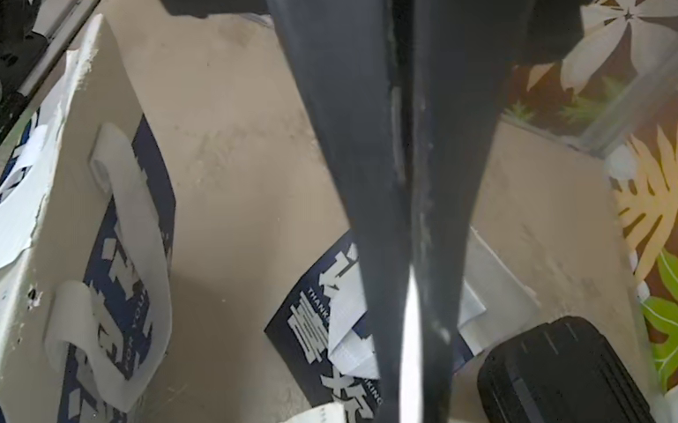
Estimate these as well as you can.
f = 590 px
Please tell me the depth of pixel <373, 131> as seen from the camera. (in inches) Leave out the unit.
4
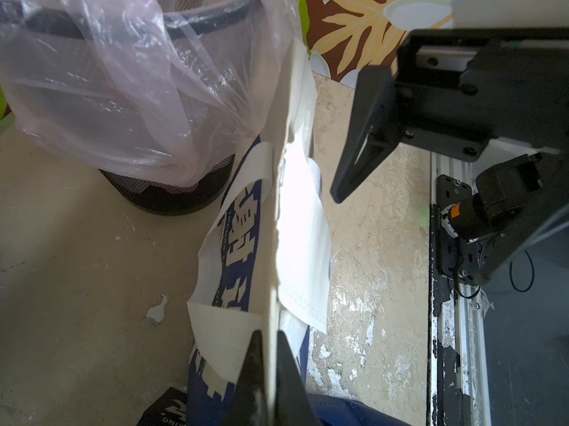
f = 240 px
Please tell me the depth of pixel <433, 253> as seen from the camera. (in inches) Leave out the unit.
17
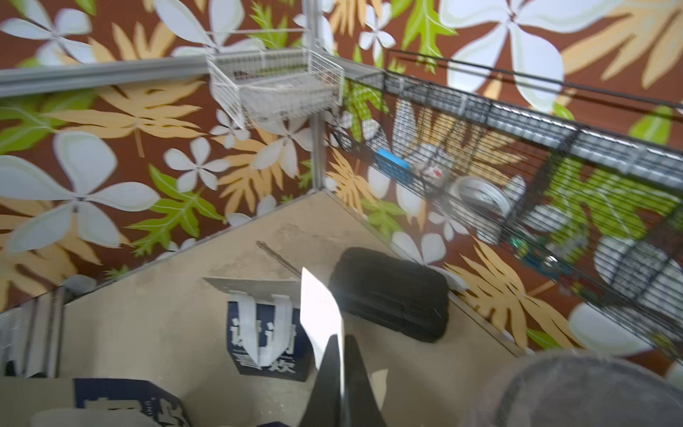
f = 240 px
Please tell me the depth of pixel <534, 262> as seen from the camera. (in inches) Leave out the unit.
11
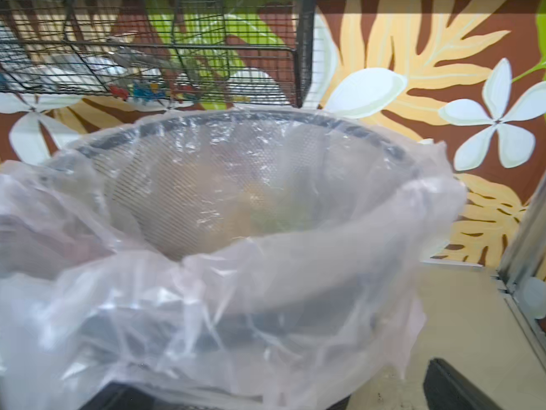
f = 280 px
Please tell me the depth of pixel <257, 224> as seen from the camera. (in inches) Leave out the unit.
13
